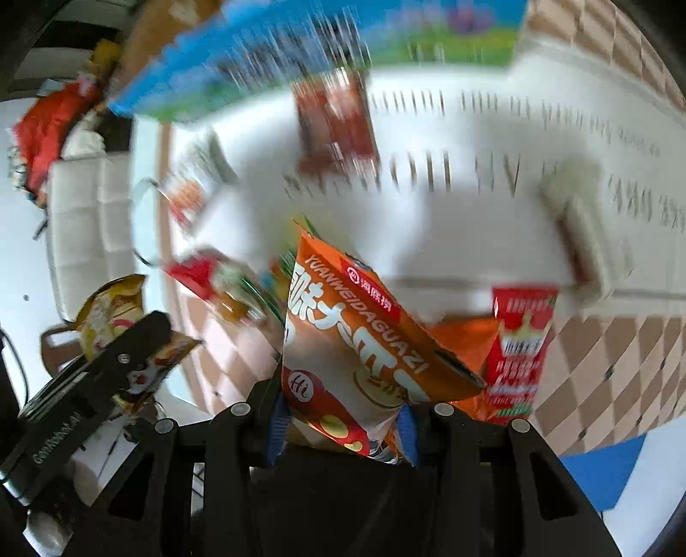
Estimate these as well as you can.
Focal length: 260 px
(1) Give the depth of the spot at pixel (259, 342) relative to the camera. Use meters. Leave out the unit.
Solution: 0.287
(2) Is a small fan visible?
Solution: no
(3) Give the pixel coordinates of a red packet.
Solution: (519, 343)
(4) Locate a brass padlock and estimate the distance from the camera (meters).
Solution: not in view
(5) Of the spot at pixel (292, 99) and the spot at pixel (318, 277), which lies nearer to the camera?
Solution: spot at pixel (318, 277)
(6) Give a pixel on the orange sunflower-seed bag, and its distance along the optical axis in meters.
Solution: (356, 343), 0.085 m
